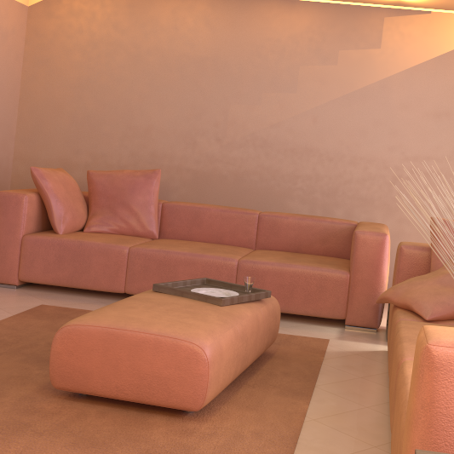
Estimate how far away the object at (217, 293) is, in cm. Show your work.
Edge pixels: (191, 289), (238, 295)
Physical span ≈ 23.6 cm
Span in pixels = √((238 - 191)² + (295 - 289)²) = 47 px
Focal length ≈ 760 px
Depth = focal length × physical span / span in pixels = 760 × 23.6 / 47 = 381.6 cm
